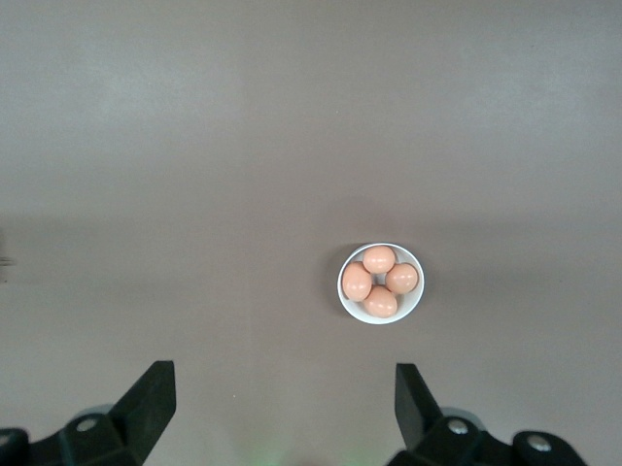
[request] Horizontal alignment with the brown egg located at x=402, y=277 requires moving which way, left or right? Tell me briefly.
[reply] Right, I think.
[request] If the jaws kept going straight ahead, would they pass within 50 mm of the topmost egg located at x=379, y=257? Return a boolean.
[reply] false
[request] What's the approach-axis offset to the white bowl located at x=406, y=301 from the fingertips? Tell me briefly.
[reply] About 357 mm, forward only.
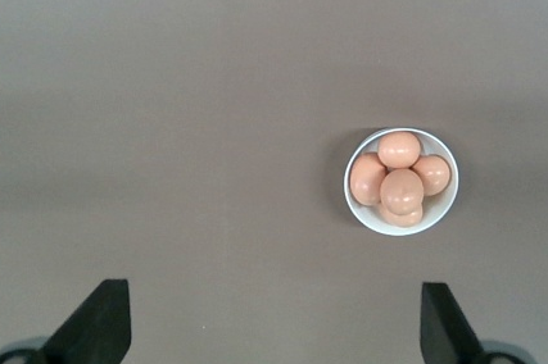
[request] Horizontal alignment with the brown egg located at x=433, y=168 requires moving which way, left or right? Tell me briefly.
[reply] Right, I think.
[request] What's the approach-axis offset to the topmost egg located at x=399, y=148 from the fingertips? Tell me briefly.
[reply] About 338 mm, forward only.
